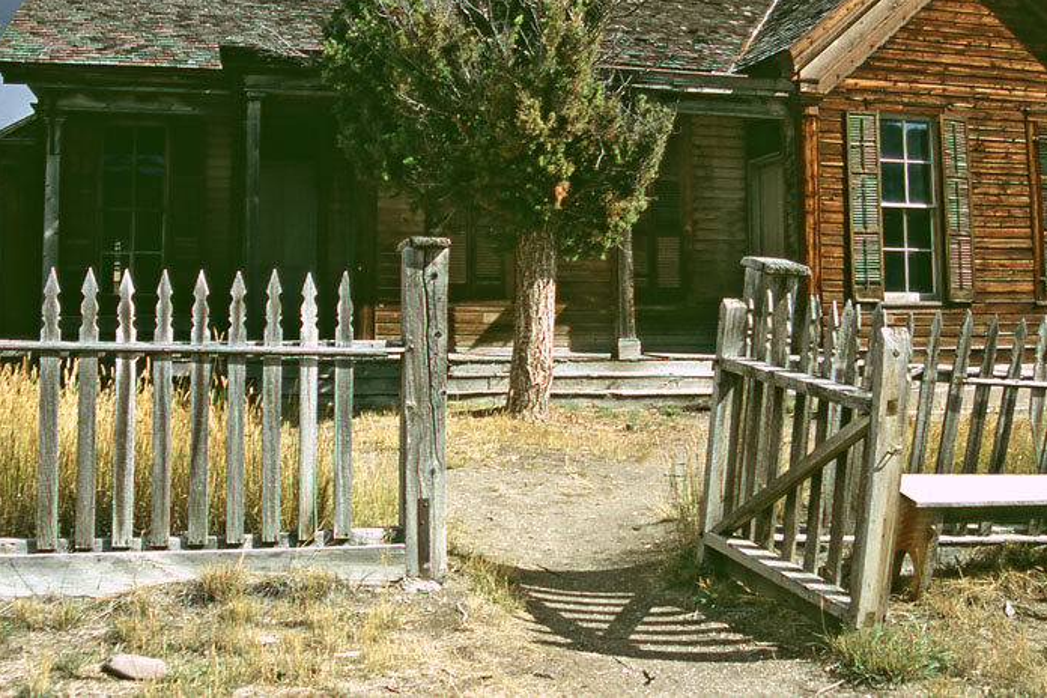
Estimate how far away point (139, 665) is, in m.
3.60
